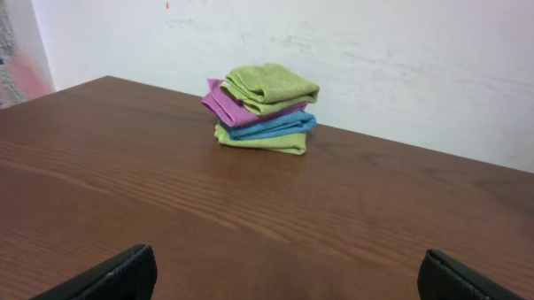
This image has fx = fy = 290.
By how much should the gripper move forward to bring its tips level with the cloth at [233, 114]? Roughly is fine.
Approx. 36 centimeters.
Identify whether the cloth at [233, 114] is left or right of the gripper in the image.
Left.
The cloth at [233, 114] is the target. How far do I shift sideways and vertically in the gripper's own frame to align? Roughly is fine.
8 centimeters to the left and 6 centimeters down.
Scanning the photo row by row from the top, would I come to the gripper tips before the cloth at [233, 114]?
No.
